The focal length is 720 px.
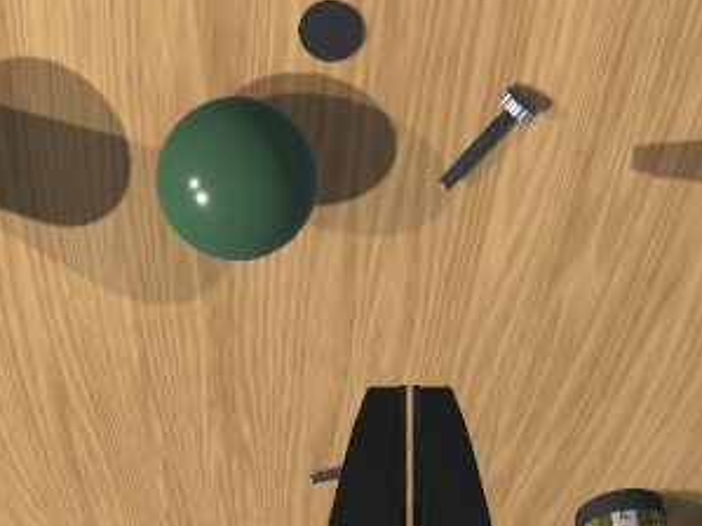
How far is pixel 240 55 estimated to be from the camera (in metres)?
0.245

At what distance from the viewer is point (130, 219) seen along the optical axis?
29.7 centimetres

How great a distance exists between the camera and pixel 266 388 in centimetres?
35.5

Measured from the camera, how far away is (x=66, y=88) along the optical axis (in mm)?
260

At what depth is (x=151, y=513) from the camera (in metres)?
0.451

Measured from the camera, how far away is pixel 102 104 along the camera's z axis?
0.263 meters

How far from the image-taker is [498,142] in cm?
25.7

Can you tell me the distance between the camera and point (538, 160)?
26.0cm
